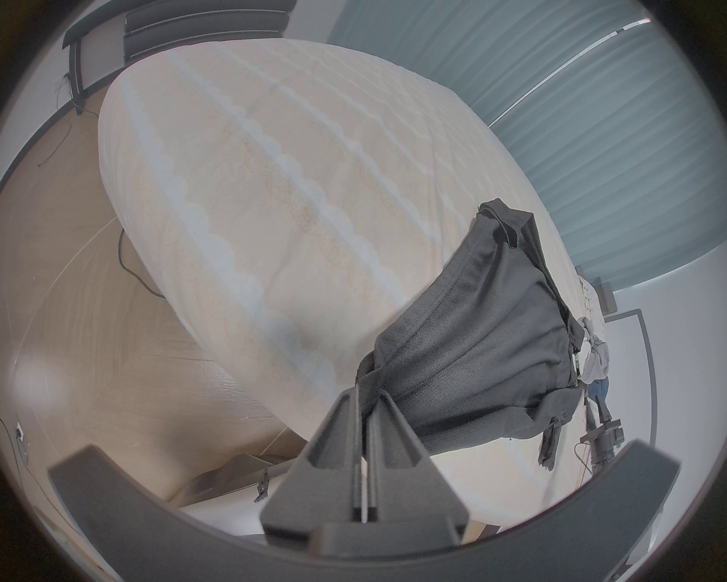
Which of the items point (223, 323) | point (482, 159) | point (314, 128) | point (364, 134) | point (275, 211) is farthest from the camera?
point (482, 159)

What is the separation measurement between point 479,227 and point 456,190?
0.064m

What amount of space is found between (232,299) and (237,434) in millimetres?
491

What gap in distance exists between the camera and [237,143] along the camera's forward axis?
10.9 cm

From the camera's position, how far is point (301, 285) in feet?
0.357

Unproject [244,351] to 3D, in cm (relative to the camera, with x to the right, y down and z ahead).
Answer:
(-6.4, 3.3, 9.4)

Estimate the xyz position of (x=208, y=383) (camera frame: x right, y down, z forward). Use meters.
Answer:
(-0.367, 0.220, 0.363)

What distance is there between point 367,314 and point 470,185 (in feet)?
0.915

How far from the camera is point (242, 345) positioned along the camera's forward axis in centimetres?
9.3

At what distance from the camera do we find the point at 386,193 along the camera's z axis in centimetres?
16.3

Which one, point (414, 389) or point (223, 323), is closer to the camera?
point (223, 323)

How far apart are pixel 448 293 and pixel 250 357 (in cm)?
15.0

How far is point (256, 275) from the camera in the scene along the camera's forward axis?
0.326 feet

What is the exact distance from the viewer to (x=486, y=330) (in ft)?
0.514

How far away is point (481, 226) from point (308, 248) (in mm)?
202

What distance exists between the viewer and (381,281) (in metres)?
0.135

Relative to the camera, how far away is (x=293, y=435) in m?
0.415

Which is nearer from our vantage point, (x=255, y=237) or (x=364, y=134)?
(x=255, y=237)

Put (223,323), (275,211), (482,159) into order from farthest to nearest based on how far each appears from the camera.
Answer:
(482,159)
(275,211)
(223,323)

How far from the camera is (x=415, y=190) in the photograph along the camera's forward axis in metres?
0.184

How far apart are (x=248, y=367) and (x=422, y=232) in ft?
0.553

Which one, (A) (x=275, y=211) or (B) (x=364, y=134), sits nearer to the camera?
(A) (x=275, y=211)

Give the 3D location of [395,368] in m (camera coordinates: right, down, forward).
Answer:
(0.021, 0.049, 0.118)
